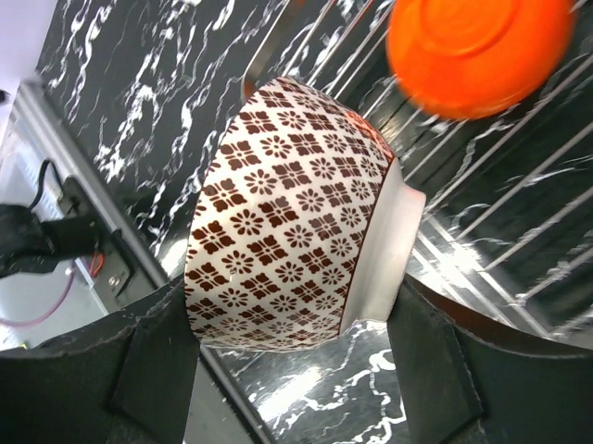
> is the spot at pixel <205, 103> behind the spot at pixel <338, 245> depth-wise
Yes
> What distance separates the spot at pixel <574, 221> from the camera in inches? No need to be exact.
10 in
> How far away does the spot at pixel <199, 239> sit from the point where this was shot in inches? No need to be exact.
4 in
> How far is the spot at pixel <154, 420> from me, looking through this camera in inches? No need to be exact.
4 in
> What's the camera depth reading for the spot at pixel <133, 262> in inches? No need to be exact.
20 in
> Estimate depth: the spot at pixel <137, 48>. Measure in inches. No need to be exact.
18 in
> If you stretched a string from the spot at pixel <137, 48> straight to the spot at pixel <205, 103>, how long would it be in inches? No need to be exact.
6 in
